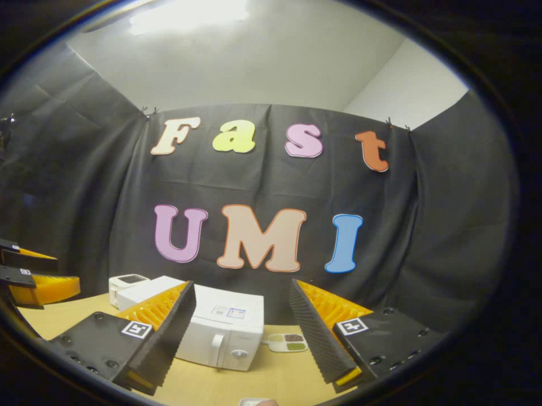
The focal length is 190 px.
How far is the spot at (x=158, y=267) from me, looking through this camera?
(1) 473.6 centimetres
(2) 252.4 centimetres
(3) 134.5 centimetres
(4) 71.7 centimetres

(4)

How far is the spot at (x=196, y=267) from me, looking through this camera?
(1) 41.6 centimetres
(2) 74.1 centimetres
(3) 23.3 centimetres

(2)

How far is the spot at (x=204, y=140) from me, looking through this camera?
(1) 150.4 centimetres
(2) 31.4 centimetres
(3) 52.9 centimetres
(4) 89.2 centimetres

(4)

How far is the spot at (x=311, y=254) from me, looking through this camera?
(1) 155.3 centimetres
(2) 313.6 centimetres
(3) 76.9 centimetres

(3)

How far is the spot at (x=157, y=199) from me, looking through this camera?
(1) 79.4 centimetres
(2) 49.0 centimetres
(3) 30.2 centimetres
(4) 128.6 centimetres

(1)

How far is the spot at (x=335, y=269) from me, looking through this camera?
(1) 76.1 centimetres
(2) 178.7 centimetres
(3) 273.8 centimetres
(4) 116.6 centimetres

(1)

